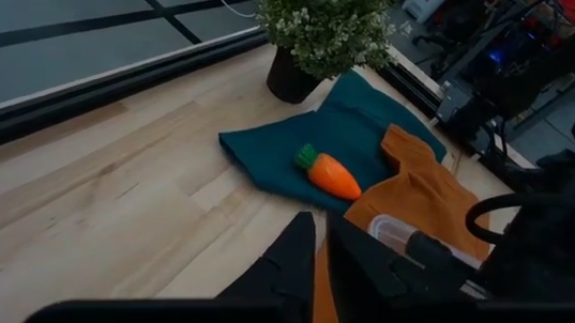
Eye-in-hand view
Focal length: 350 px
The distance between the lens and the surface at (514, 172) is 665 mm.
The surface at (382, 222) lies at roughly 339 mm from the camera.
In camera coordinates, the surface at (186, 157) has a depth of 368 mm.
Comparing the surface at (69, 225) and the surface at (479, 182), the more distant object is the surface at (479, 182).
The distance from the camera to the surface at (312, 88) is 506 mm.
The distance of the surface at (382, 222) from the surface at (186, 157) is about 213 mm.
